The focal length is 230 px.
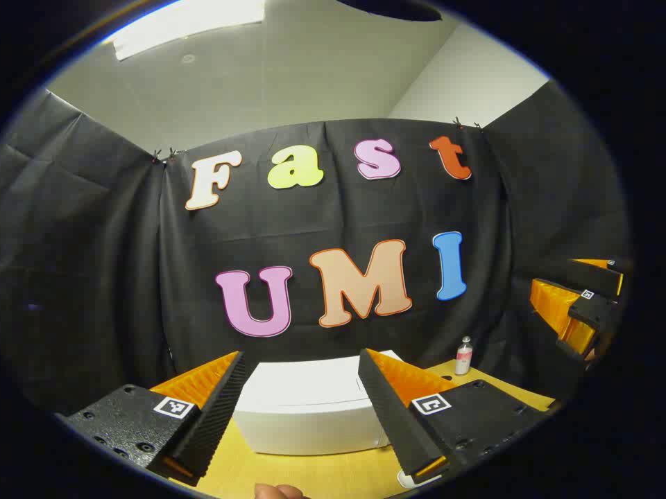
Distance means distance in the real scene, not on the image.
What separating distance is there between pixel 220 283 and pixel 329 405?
664 mm

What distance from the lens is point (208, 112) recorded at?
1.555 metres

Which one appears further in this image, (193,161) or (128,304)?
(193,161)

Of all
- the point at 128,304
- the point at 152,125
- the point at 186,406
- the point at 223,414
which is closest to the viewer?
the point at 186,406

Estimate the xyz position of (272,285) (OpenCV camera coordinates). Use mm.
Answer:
(-222, 151, 787)

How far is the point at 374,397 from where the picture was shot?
0.101 meters

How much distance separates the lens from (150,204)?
0.739 meters

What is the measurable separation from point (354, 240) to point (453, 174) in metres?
0.609

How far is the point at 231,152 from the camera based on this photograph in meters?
0.865

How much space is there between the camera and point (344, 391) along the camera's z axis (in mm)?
387

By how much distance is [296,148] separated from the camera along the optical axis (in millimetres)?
896

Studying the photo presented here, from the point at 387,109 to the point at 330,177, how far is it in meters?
1.728

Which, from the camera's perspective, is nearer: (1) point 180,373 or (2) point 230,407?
(2) point 230,407

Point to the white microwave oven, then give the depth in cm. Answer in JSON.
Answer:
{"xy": [307, 409], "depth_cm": 32.3}

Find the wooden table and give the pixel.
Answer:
(314,475)

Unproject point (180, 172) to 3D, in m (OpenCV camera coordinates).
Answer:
(-0.738, -0.447, 0.851)

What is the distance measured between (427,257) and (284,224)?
0.572 meters

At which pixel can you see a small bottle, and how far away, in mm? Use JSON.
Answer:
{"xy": [464, 355], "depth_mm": 622}

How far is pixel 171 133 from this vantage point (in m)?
1.595

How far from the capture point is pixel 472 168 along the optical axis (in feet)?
2.938
